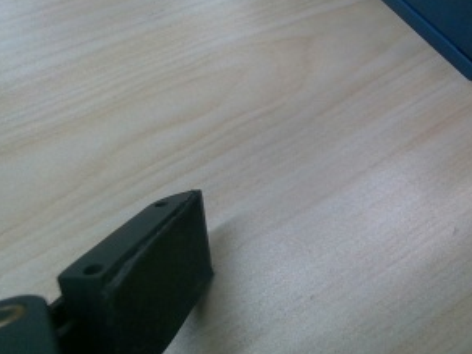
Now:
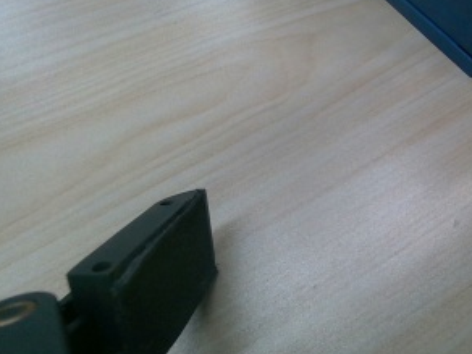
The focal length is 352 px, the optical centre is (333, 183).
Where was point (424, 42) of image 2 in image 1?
[422, 45]
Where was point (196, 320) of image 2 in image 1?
[191, 332]
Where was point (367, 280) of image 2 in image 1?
[366, 289]
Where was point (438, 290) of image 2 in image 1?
[438, 299]
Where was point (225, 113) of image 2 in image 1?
[220, 119]
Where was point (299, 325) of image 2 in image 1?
[296, 337]
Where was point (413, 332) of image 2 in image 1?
[412, 343]
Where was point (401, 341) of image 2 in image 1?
[400, 353]
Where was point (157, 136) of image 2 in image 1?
[151, 142]
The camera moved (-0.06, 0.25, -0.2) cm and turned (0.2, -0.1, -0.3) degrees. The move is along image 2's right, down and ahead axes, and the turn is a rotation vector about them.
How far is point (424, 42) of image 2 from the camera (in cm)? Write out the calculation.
Same point in image 1: (422, 45)
Lens distortion: small
With the camera's turn undone = (422, 45) rotated by (-0.2, 0.1, 0.3) degrees = (423, 47)
Disparity in y = 47 - 42 = 5 px, too small to triangulate
Estimated depth ≈ 14.5 cm
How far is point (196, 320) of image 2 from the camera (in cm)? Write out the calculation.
Same point in image 1: (191, 332)
Lens distortion: small
With the camera's turn undone = (191, 332) rotated by (-0.2, 0.1, 0.3) degrees = (191, 333)
Disparity in y = 333 - 320 = 13 px
Pixels from centre = 333 - 183 = 150 px
Depth = (focal length * move down - pixels from centre * move ahead) / disparity = (352 * 0.25 - 150 * (-0.2)) / 13 = (88 - (-30)) / 13 = 118 / 13 = 9.1 cm
